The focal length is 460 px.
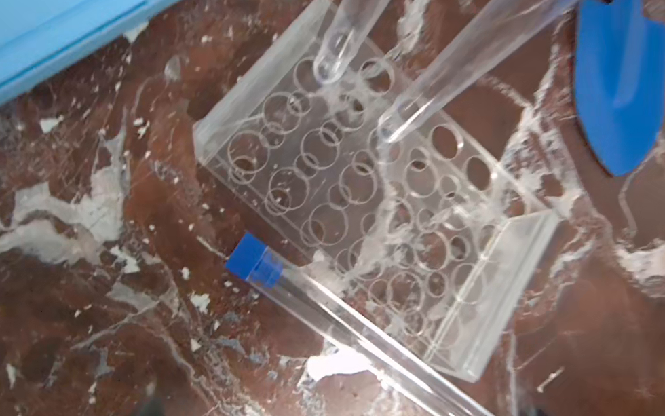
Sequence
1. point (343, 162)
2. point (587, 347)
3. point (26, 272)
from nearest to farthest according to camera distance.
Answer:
1. point (26, 272)
2. point (343, 162)
3. point (587, 347)

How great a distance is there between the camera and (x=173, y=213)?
187 mm

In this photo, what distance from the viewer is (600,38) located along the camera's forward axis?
25.4 centimetres

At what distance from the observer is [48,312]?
6.73 inches

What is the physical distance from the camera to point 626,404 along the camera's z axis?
23.2 centimetres

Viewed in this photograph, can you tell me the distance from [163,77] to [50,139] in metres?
0.048

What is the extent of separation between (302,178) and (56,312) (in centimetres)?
10.4

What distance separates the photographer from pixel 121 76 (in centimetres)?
18.8

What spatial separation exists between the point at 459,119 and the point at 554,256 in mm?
81

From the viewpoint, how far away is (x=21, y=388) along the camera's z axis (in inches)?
6.54

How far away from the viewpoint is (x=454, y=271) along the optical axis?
0.701 ft

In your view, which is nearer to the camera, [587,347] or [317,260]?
[317,260]

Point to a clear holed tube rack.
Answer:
[393, 220]

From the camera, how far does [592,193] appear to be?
24.4 centimetres

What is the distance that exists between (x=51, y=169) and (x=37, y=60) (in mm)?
40

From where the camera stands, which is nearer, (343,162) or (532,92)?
(343,162)

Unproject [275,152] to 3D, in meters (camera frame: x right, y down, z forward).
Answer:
(-0.024, -0.023, 0.198)

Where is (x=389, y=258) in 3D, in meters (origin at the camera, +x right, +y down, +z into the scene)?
(0.026, 0.021, 0.207)
